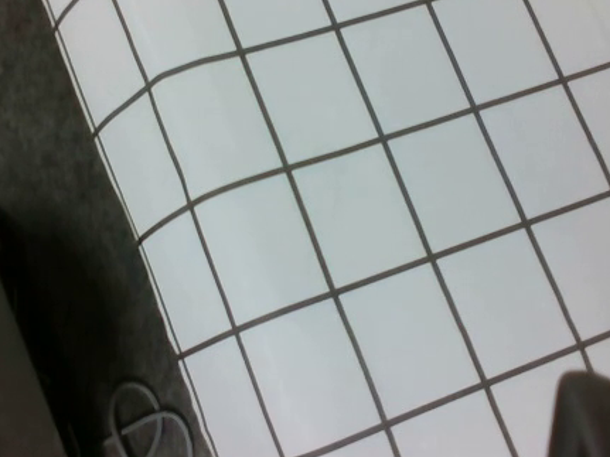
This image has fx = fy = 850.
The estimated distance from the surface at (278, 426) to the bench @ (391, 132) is 12.1 cm.
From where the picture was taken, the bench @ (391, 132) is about 33.7 cm away.
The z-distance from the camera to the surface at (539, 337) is 33.3 cm.
